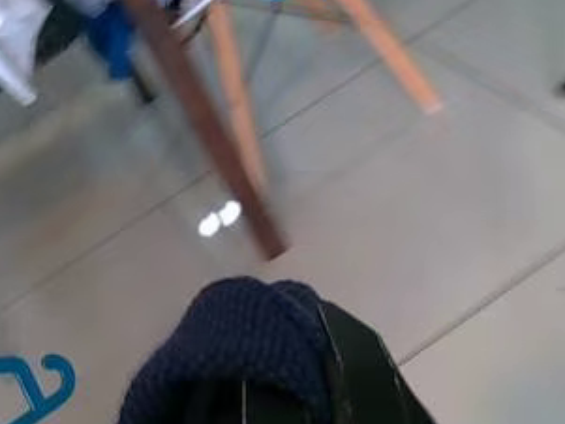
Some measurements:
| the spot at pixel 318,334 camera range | 8.5 centimeters |
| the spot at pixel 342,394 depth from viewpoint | 7.7 centimeters |
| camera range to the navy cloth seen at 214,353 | 8.1 centimeters |
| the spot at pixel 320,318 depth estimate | 8.9 centimeters |
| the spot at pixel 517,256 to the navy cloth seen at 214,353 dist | 96.9 centimeters |
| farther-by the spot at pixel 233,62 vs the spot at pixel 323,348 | 104.8 centimeters |
